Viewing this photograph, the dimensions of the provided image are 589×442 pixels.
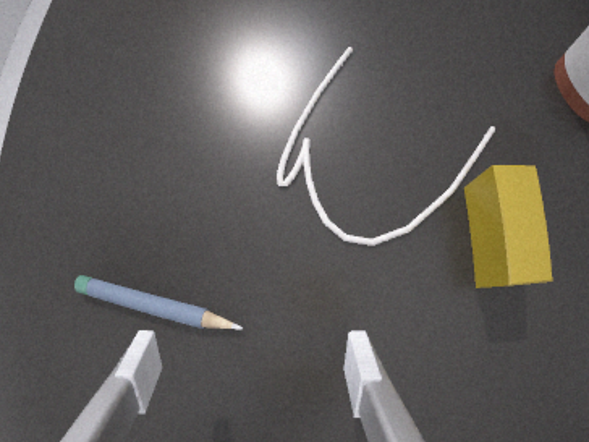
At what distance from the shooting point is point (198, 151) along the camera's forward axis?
0.202m

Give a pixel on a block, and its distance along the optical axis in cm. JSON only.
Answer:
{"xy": [508, 227], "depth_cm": 14.2}

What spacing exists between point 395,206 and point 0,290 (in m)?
0.267

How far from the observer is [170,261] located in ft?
0.621

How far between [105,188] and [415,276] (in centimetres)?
18.5

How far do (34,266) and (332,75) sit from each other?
224 millimetres

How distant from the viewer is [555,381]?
0.524 ft

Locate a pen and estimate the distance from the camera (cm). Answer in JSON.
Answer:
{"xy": [151, 303], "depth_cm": 17.5}

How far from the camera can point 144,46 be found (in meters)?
0.223

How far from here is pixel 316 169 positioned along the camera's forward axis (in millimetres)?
194

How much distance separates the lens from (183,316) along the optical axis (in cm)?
17.2

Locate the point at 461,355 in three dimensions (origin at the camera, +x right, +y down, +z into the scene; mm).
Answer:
(90, 67, 168)

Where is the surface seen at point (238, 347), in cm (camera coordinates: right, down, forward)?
(-2.9, 6.5, 17.7)

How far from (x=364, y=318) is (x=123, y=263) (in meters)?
0.137

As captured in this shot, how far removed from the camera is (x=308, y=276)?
0.599 feet

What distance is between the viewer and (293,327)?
0.178 metres
